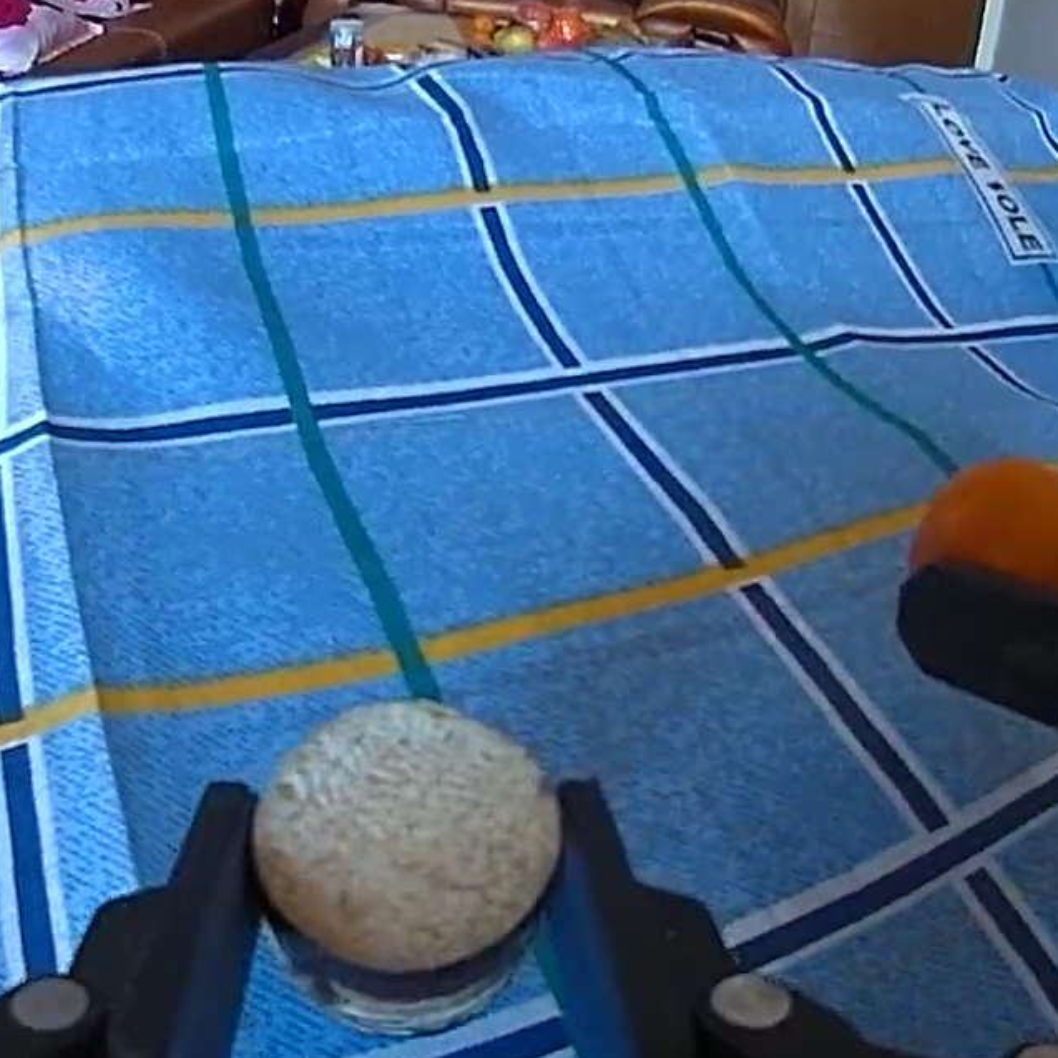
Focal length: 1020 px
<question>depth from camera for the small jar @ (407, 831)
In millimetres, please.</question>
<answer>107 millimetres</answer>
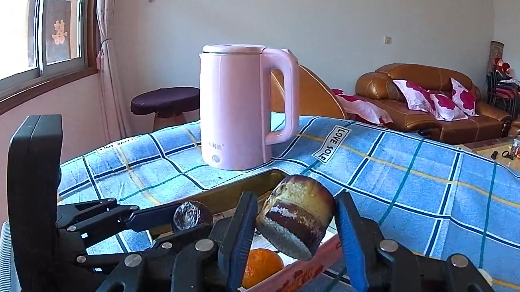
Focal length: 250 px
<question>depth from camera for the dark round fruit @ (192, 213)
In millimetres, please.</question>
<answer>184 millimetres</answer>
